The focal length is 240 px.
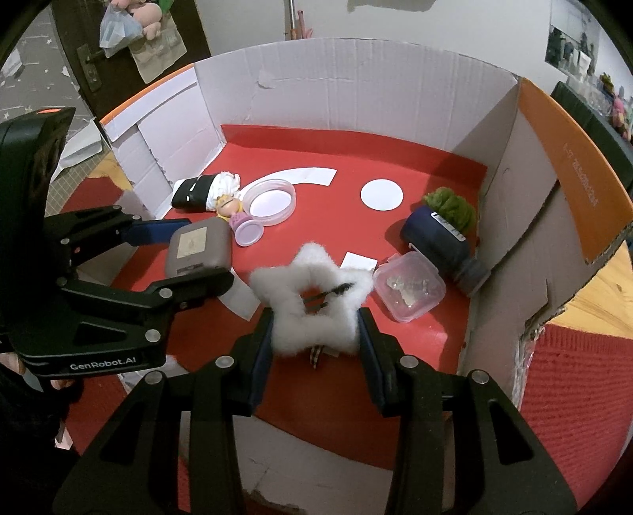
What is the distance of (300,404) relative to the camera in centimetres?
11.3

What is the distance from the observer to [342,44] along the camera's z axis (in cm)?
12.7

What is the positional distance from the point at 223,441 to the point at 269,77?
0.772 ft

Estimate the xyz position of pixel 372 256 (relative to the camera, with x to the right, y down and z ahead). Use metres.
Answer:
(0.036, 0.003, 0.153)

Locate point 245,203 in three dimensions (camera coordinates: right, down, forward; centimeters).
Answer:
(-5.7, -3.9, 18.7)

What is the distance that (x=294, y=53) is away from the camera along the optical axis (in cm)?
14.5

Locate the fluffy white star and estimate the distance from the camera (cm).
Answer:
(312, 301), 13.8 cm

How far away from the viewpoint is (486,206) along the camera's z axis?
15.2 cm

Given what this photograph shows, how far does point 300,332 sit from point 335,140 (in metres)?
0.16

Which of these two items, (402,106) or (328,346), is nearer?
(328,346)

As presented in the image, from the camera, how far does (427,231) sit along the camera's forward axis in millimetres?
134

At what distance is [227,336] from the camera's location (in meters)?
0.14

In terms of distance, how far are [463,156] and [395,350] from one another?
0.514 feet

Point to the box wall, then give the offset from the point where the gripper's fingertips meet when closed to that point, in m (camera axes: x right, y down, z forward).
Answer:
(355, 88), offset (0.029, -0.161, 0.024)

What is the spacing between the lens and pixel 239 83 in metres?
0.18

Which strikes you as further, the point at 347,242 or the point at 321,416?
the point at 347,242

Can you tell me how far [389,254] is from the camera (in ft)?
0.50

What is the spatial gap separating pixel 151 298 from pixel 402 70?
20.8 centimetres

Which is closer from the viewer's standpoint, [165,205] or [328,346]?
[328,346]
